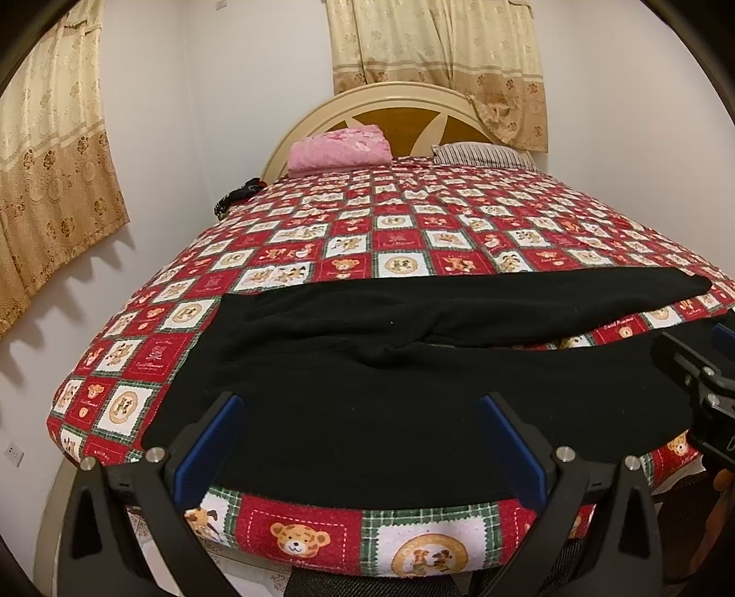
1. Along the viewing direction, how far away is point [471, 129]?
57.6 inches.
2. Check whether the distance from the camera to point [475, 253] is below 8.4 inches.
No.
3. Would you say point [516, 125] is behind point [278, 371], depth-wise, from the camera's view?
Yes.
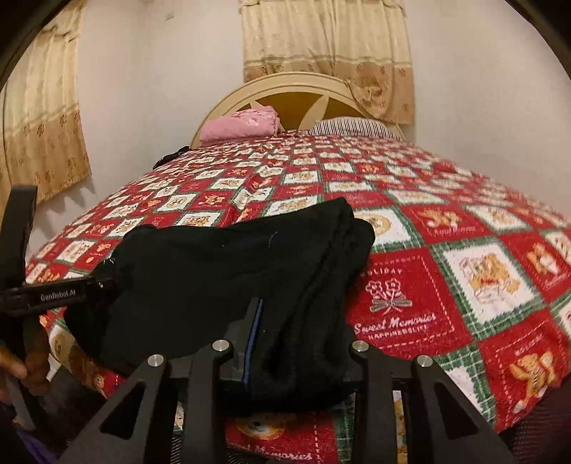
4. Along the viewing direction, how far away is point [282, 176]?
19.9 inches.
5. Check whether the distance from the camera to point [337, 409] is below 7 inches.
Yes.
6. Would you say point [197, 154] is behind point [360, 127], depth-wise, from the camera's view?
No.
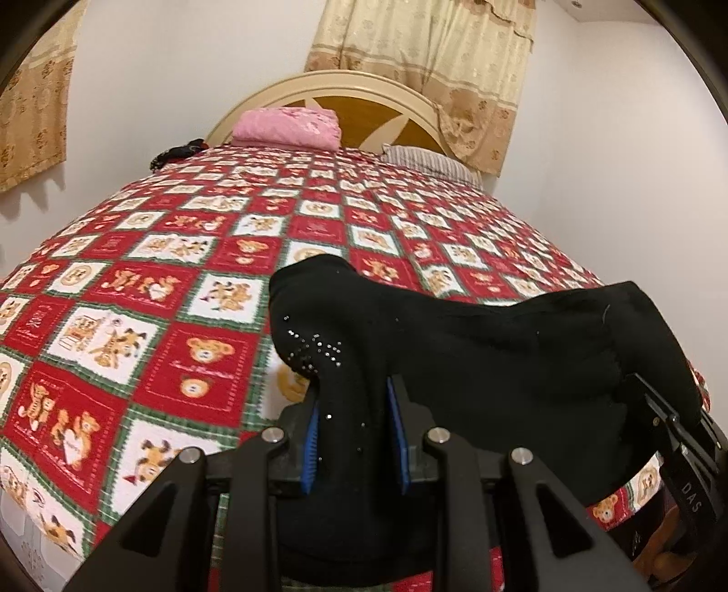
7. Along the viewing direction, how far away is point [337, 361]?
4.8 inches.
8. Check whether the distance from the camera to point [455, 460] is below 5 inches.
Yes.
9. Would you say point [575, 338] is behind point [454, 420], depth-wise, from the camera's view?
Yes.
